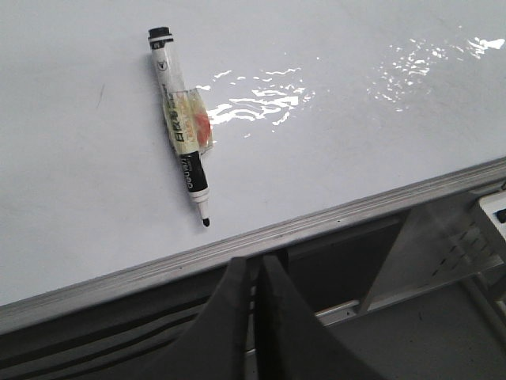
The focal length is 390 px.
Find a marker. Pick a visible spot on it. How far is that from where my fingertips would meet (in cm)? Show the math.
Where the fingertips would meet: pixel (252, 285), depth ≈ 11.6 cm
Marker: pixel (178, 116), depth ≈ 25.2 cm
Ahead = object depth - fingertip depth = 25.2 - 11.6 = 13.6 cm
Right of the fingertips ≈ -4.8 cm
Down from the fingertips ≈ -7.0 cm
Total distance = sqrt(ahead^2 + right^2 + down^2) = sqrt(13.6^2 + (-4.8)^2 + (-7.0)^2) = 16.0 cm
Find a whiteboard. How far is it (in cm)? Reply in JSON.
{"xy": [341, 102], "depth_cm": 30.5}
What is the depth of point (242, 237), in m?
0.306
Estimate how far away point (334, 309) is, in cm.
65.7
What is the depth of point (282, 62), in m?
0.290
